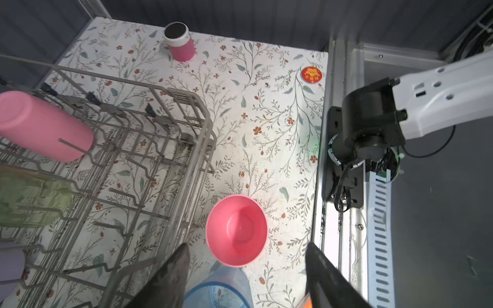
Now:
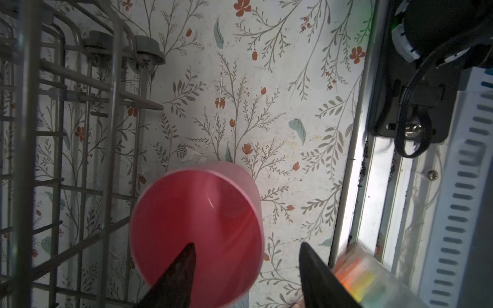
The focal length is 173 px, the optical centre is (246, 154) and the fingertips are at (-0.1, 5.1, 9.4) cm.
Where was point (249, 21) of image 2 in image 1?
[260, 137]
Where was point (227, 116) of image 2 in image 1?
[244, 181]
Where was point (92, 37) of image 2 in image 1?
[185, 136]
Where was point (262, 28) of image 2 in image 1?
[266, 141]
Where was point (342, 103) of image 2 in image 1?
[308, 182]
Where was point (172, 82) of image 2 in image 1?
[216, 160]
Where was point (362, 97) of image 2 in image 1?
[318, 179]
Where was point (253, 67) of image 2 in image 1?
[260, 158]
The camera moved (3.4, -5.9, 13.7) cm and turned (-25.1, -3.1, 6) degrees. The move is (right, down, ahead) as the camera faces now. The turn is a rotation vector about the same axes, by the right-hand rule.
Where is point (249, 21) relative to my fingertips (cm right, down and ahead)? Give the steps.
Same point in image 1: (260, 137)
Lens distortion: small, but non-square pixels can throw off triangulation
Depth ≈ 18.6 cm
Right of the camera ≈ 0.3 cm
Down from the camera ≈ -13.4 cm
From the fingertips = (right, down, depth) − fingertips = (0.3, -13.4, 18.6) − (-0.1, 5.1, 9.4) = (0.4, -18.5, 9.2) cm
Between the fingers? no
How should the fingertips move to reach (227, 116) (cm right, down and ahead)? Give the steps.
Same point in image 1: (244, 181)
Lens distortion: small
Corrected for the turn = (244, 181) rotated by (25.1, 3.1, -6) degrees = (252, 103)
Shift in x = 252 − 227 = 25 px
Pixels from centre = 252 − 246 = 6 px
Depth = (focal length × move right − pixels from centre × move ahead) / shift = (173 × 3.4 − 6 × 13.7) / 25 = (588.2 − 82.2) / 25 = 506 / 25 = 20.2 cm
Right of the camera ≈ -2.2 cm
Down from the camera ≈ -4.1 cm
From the fingertips = (right, down, depth) − fingertips = (-2.2, -4.1, 20.2) − (-0.1, 5.1, 9.4) = (-2.1, -9.2, 10.8) cm
Between the fingers? no
